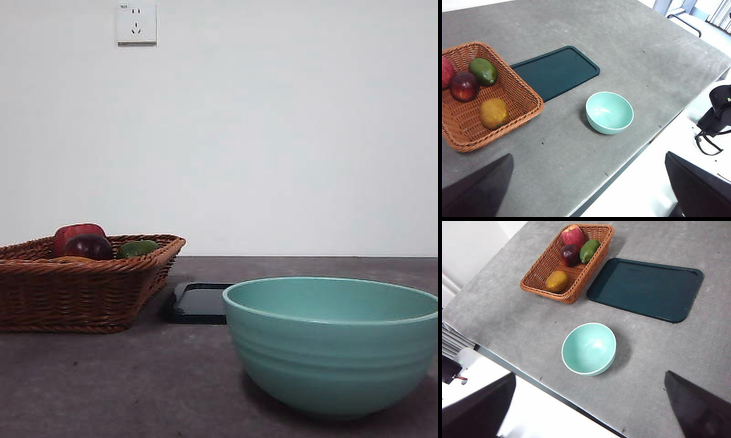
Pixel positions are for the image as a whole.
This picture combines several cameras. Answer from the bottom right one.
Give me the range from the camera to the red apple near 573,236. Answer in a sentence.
The depth of the red apple near 573,236 is 25 inches.
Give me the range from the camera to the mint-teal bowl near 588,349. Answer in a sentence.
The depth of the mint-teal bowl near 588,349 is 19 inches.
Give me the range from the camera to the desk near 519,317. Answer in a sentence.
The depth of the desk near 519,317 is 24 inches.
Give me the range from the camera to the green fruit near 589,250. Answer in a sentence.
The depth of the green fruit near 589,250 is 23 inches.
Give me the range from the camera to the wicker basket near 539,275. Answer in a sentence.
The depth of the wicker basket near 539,275 is 25 inches.
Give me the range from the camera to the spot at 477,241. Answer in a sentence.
The depth of the spot at 477,241 is 53 inches.
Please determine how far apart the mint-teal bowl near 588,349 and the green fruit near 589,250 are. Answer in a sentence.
The distance separating the mint-teal bowl near 588,349 and the green fruit near 589,250 is roughly 12 inches.
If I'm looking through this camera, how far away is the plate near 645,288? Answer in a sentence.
The camera is separated from the plate near 645,288 by 21 inches.
